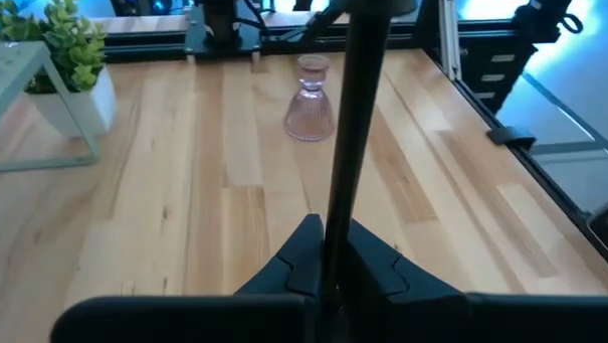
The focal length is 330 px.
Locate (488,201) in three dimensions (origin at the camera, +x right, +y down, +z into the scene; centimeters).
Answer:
(20.7, 3.4, 36.5)

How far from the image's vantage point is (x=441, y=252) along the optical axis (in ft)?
1.044

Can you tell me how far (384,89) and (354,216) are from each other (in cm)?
25.7

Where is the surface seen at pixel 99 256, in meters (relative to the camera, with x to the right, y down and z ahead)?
(-0.193, 0.081, 0.302)

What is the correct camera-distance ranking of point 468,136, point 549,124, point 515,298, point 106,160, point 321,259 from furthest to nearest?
point 549,124 → point 468,136 → point 106,160 → point 321,259 → point 515,298

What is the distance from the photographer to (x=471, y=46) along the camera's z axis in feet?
2.048

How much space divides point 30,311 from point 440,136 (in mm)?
478

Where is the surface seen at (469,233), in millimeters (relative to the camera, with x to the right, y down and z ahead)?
(170, 64, 334)

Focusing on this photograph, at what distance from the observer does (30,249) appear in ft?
0.997

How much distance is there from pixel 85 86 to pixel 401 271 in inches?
16.05

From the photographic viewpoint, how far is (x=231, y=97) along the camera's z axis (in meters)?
0.487

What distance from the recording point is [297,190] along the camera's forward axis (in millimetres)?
366

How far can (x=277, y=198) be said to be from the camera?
1.172 feet

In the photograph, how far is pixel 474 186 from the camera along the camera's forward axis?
38.0 cm

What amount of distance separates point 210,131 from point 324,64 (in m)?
0.171

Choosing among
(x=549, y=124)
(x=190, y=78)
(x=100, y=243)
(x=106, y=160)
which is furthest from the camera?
(x=549, y=124)

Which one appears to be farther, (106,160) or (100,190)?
(106,160)

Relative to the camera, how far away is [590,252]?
32.3cm

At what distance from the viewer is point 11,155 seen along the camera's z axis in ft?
1.273

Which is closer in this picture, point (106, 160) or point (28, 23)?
point (28, 23)

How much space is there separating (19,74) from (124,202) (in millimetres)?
146

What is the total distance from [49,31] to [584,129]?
94.71 inches

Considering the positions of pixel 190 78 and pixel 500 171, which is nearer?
pixel 500 171
